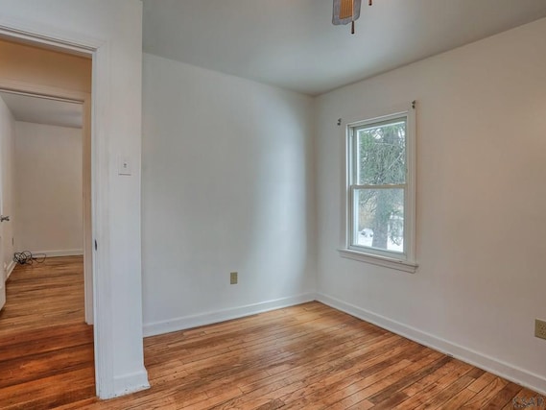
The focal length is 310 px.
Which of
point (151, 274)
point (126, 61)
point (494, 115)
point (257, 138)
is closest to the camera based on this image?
point (126, 61)

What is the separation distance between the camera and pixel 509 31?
7.14 ft

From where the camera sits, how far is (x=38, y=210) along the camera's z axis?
231 inches

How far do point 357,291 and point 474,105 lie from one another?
197 cm

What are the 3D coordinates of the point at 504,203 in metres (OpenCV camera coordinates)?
(1.62, -0.01, 2.23)

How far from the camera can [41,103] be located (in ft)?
14.5

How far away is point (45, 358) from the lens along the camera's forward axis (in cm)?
231

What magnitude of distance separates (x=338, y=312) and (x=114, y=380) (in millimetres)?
2213

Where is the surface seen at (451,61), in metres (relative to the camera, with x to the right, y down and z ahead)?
(1.40, -1.12, 2.48)

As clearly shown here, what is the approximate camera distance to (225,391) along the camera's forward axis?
197 cm

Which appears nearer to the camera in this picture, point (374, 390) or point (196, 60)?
point (374, 390)

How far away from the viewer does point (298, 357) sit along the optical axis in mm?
2407

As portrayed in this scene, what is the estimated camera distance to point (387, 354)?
2470 mm

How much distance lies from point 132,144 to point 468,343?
2.78 meters

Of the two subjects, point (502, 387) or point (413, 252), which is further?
point (413, 252)

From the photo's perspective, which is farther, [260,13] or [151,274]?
[151,274]

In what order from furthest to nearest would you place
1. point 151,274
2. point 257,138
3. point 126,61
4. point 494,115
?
point 257,138 > point 151,274 > point 494,115 > point 126,61

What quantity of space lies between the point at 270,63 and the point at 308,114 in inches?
40.0

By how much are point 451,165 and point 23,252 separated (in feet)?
22.5

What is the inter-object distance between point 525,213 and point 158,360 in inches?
109

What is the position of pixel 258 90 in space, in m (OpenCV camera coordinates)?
(-0.15, -1.19, 3.29)

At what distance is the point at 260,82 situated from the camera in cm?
326

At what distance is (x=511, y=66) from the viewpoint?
7.15 feet
